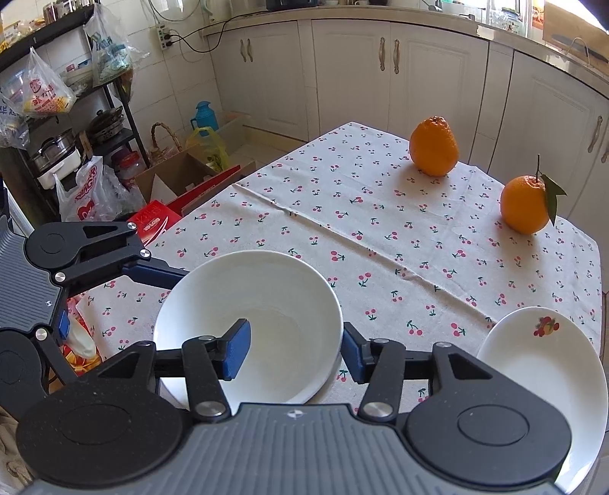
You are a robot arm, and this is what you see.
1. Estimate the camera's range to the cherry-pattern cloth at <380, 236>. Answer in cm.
32.7 centimetres
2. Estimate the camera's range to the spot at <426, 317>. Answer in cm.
25.2 centimetres
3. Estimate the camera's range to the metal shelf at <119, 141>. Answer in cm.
111.7 centimetres
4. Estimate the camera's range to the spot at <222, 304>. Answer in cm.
17.6 centimetres
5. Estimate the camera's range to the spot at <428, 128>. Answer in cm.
35.3 centimetres
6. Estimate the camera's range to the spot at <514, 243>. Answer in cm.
30.0 centimetres
